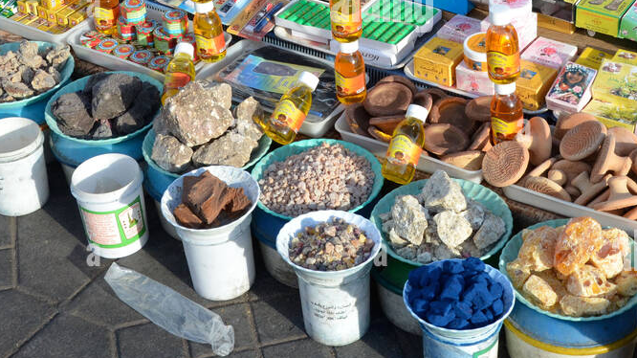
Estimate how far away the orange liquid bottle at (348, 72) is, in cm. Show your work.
Opposite edges: (346, 42), (351, 104)
Physical size ~ 19.8 cm
Size in the image = sqrt((351 - 346)**2 + (104 - 42)**2) = 62 px
Focal length ~ 1090 px
Depth = focal length * physical size / size in the image = 1090 * 19.8 / 62 = 348.1 cm
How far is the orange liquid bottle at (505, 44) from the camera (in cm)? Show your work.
Opposite edges: (501, 4), (504, 84)
Physical size ~ 23.3 cm
Size in the image = sqrt((504 - 501)**2 + (84 - 4)**2) = 80 px
Depth = focal length * physical size / size in the image = 1090 * 23.3 / 80 = 317.5 cm
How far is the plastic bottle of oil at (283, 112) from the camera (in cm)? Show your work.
Opposite edges: (264, 131), (319, 80)
Physical size ~ 22.8 cm
Size in the image = sqrt((319 - 264)**2 + (131 - 80)**2) = 75 px
Depth = focal length * physical size / size in the image = 1090 * 22.8 / 75 = 331.4 cm
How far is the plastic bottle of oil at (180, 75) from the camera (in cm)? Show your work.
Opposite edges: (186, 42), (164, 102)
Physical size ~ 20.8 cm
Size in the image = sqrt((186 - 164)**2 + (102 - 42)**2) = 64 px
Depth = focal length * physical size / size in the image = 1090 * 20.8 / 64 = 354.2 cm
